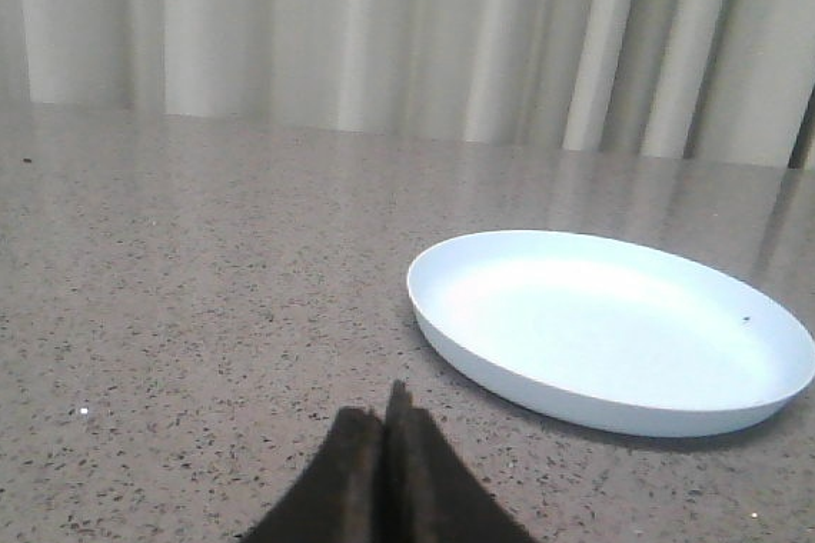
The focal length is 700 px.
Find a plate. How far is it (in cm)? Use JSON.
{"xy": [608, 330], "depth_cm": 35.0}
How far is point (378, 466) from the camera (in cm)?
9.9
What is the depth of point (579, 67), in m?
0.72
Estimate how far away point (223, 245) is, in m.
0.41
